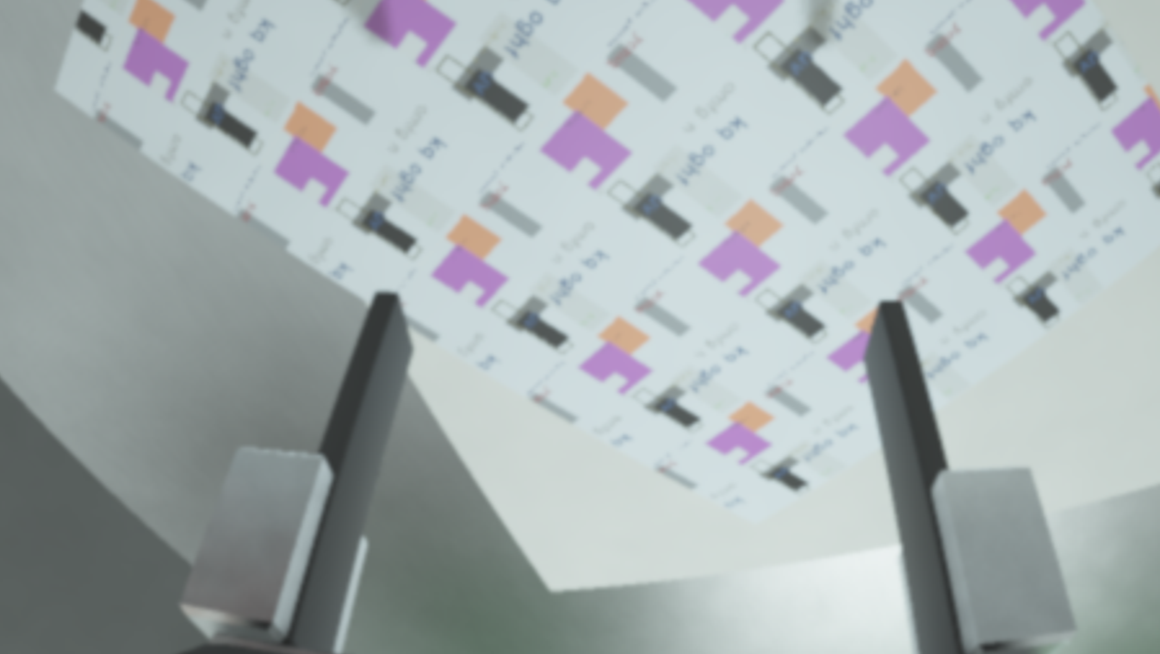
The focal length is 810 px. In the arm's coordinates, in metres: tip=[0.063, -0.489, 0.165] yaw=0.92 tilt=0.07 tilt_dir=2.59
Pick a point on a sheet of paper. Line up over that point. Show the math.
Sheet of paper: at (636, 94)
Going straight down, the gripper lands at: (646, 145)
Error right in the image ≈ -0.003 m
Error up in the image ≈ 0.015 m
Image right, in the arm's axes = (cos(yaw), sin(yaw)) = (cos(0.92), sin(0.92)) = (0.606, 0.796)
Image up, in the arm's axes = (-sin(yaw), cos(yaw)) = (-0.796, 0.606)
Move = error right * image right + error up * image up = -0.003 * (0.606, 0.796) + 0.015 * (-0.796, 0.606) = (-0.014, 0.007) m
New position = tip + move = (0.063, -0.489) + (-0.014, 0.007) = (0.049, -0.482) m
Length of the move = sqrt((-0.014)^2 + 0.007^2) = 0.016 m
Lined up to begin with (within 0.02 m)? 0.016 < 0.02, so yes
